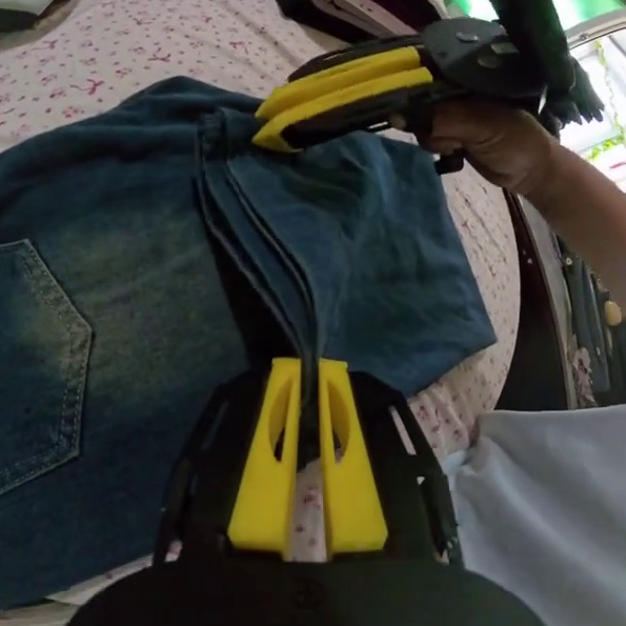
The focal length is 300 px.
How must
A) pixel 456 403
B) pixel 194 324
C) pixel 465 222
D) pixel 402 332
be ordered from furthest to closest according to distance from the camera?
pixel 465 222 > pixel 456 403 > pixel 402 332 > pixel 194 324

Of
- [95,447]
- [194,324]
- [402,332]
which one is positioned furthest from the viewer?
[402,332]

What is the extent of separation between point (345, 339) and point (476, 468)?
261 millimetres

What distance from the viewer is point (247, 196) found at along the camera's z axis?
0.233 metres

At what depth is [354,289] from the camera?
280 mm

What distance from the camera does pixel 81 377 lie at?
0.508 ft

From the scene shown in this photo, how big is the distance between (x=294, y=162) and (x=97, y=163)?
177 mm

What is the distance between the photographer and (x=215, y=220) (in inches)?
9.04

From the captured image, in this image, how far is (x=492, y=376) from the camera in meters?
0.444

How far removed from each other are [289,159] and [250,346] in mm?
186

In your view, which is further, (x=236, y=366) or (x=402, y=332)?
(x=402, y=332)

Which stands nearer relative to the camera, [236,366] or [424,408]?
[236,366]

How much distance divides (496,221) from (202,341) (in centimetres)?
72.9

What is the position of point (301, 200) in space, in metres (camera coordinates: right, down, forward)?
(-0.011, -0.107, 0.273)

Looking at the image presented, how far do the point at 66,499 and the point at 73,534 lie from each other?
25 millimetres

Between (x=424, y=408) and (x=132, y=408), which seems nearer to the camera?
(x=132, y=408)

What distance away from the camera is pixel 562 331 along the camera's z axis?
735 mm

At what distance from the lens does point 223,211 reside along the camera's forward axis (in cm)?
22.4

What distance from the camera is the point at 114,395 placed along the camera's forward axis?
0.539ft

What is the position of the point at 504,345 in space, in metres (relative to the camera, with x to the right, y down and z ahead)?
(0.367, 0.050, 0.498)

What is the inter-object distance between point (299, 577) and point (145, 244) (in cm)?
23.1

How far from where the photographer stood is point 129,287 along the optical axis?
190 mm

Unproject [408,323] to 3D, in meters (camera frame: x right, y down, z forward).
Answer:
(0.103, 0.009, 0.310)
